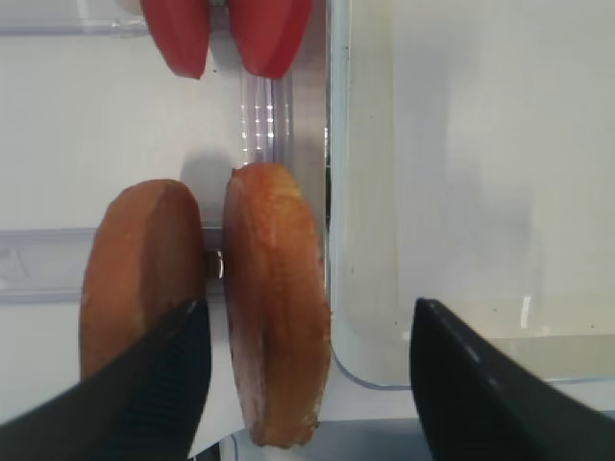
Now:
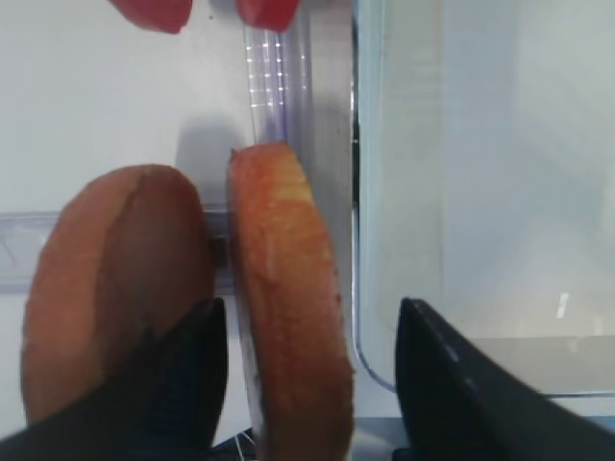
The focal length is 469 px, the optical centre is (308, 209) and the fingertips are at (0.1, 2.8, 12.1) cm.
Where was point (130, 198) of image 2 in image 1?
[159, 199]
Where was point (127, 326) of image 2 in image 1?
[156, 296]
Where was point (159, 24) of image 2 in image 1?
[188, 69]
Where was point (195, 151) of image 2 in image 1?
[196, 176]
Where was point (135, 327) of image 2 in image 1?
[162, 299]
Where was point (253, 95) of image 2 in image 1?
[245, 134]
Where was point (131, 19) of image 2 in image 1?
[169, 64]
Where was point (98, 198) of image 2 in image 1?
[135, 198]
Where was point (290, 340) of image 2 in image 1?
[286, 289]
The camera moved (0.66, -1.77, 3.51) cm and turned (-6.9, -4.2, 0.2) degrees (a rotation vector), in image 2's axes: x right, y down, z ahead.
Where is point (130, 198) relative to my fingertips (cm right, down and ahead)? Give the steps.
In image 1: (159, 199)
Lens distortion: small
Without the rotation = (159, 199) rotated by (6.9, 4.2, -0.2) degrees = (195, 143)
Disparity in x = 195 - 130 = 65 px
Pixels from centre = 195 - 308 = -113 px
Depth = (focal length · move right - pixels from centre · move ahead) / disparity = (469 · 0.66 - (-113) · 3.51) / 65 = (309.54 - (-396.63)) / 65 = 706.17 / 65 = 10.9 cm
Right of the camera = (x - centre x) · depth / focal length = (130 - 308) · 10.9 / 469 = -4.1 cm
Down from the camera = (y - centre y) · depth / focal length = (198 - 209) · 10.9 / 469 = -0.3 cm
From the fingertips = (right, down, depth) - fingertips = (-4.1, -0.3, 10.9) - (0.1, 2.8, 12.1) = (-4.2, -3.1, -1.2) cm
Between the fingers? no
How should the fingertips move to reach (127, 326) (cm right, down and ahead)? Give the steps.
In image 1: (156, 296)
Lens distortion: small
Without the rotation = (156, 296) rotated by (6.9, 4.2, -0.2) degrees = (195, 238)
Disparity in y = 238 - 326 = -88 px
Pixels from centre = 238 - 209 = 29 px
Depth = (focal length · move down - pixels from centre · move ahead) / disparity = (469 · (-1.77) - 29 · 3.51) / (-88) = (-830.13 - 101.79) / (-88) = -931.92 / (-88) = 10.6 cm
Right of the camera = (x - centre x) · depth / focal length = (127 - 308) · 10.6 / 469 = -4.1 cm
Down from the camera = (y - centre y) · depth / focal length = (326 - 209) · 10.6 / 469 = 2.6 cm
From the fingertips = (right, down, depth) - fingertips = (-4.1, 2.6, 10.6) - (0.1, 2.8, 12.1) = (-4.2, -0.2, -1.5) cm
Between the fingers? maybe
